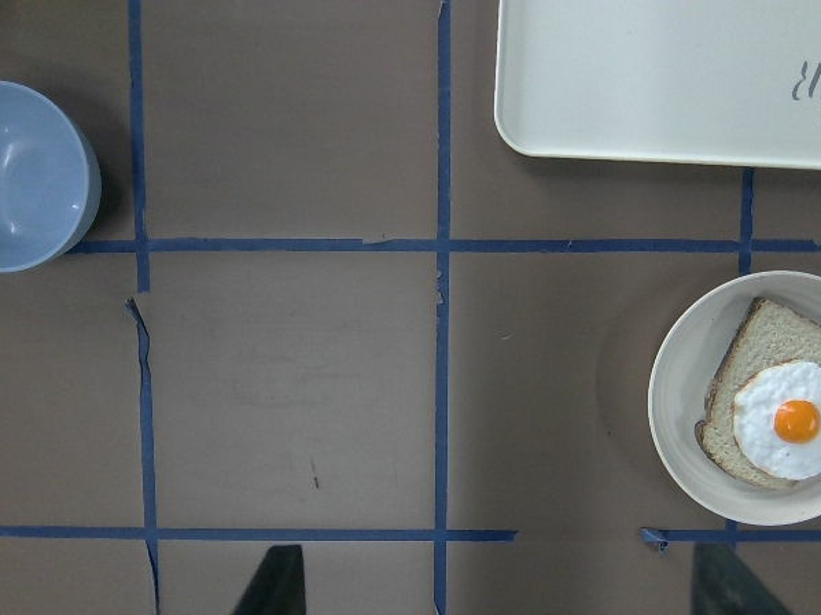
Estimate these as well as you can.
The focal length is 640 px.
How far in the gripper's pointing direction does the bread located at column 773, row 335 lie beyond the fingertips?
0.336 m
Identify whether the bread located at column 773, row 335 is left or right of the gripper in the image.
Right
